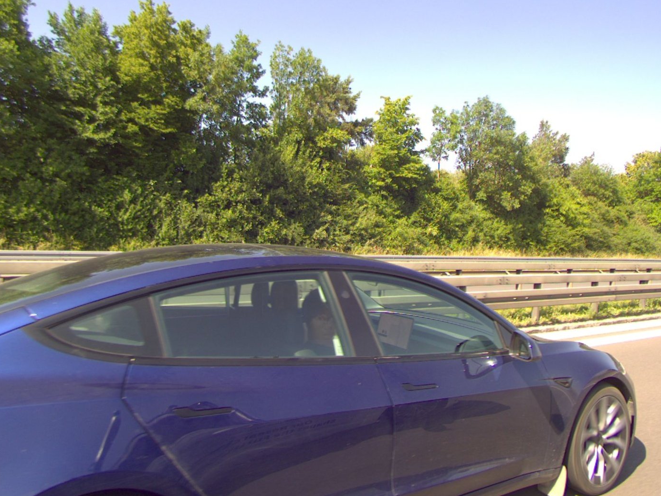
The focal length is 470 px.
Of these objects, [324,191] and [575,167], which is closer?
[324,191]

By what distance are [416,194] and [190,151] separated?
1612cm

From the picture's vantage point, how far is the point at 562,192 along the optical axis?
145ft

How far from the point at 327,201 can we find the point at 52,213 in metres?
14.7

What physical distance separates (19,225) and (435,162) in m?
28.1

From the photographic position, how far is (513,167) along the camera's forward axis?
37.6m

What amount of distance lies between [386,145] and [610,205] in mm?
30780

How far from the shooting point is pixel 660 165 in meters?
54.9

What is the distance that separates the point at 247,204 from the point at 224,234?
2.09 m

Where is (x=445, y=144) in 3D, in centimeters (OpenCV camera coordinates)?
(858, -747, 3549)

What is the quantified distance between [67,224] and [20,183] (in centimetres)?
243

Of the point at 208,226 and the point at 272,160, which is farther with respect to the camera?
the point at 272,160

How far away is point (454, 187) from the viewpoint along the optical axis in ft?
119

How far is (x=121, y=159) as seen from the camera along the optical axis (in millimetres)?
24385

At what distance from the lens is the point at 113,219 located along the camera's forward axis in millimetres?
22271

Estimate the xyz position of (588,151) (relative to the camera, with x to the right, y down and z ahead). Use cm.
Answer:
(2917, -1050, 5410)

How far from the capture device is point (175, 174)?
24.6 meters

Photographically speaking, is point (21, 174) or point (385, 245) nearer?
point (21, 174)

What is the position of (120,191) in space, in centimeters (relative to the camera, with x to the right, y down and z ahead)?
(-1011, -259, 2225)

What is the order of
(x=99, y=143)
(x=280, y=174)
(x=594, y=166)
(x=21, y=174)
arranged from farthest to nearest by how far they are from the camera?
(x=594, y=166), (x=280, y=174), (x=99, y=143), (x=21, y=174)

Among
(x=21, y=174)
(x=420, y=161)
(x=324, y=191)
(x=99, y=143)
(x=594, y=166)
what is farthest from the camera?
(x=594, y=166)

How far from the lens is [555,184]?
45.1m

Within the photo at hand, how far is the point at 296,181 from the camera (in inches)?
1064
